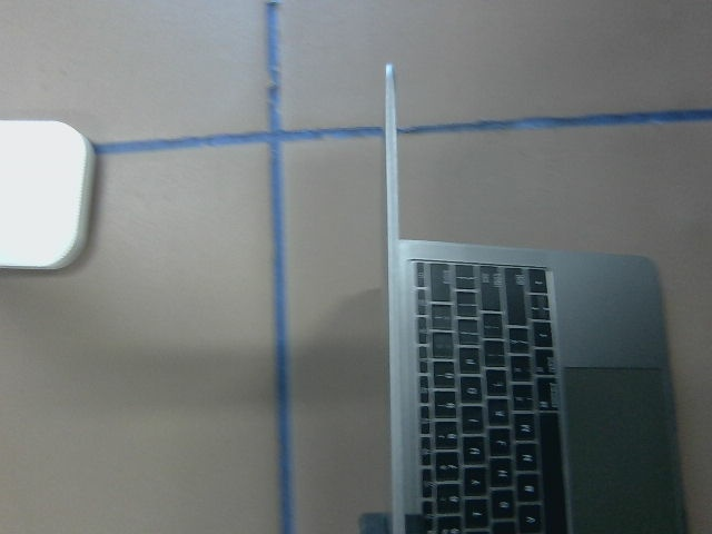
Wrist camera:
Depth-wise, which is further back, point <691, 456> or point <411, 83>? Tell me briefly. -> Farther: point <411, 83>
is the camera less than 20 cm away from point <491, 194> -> no
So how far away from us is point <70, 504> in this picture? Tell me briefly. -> It's 39.0 cm away.
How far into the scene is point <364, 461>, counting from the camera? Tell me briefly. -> It's about 38.3 cm away.
